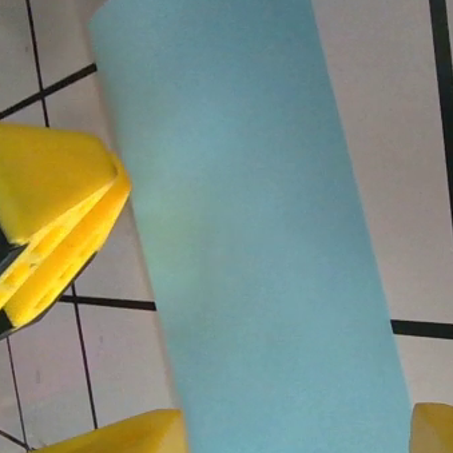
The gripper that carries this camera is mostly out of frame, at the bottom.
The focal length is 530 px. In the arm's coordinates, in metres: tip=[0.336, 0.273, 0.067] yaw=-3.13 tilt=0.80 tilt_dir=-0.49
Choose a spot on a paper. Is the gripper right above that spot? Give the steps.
Paper: pixel (251, 249)
Where the gripper would land: (438, 355)
Offset right in the picture: about -0.064 m
Offset up in the picture: about 0.023 m
Picture right, in the arm's axes = (cos(yaw), sin(yaw)) = (cos(-3.13), sin(-3.13)) = (-1.000, -0.012)
Picture up, in the arm's axes = (-sin(yaw), cos(yaw)) = (0.012, -1.000)
Move = offset right * picture right + offset up * picture up = -0.064 * (-1.000, -0.012) + 0.023 * (0.012, -1.000) = (0.064, -0.022) m
Target = tip + move = (0.336, 0.273) + (0.064, -0.022) = (0.400, 0.251) m
Distance to move = sqrt(0.064^2 + (-0.022)^2) = 0.068 m
Lined up (within 0.02 m)? 0.068 >= 0.02, so no
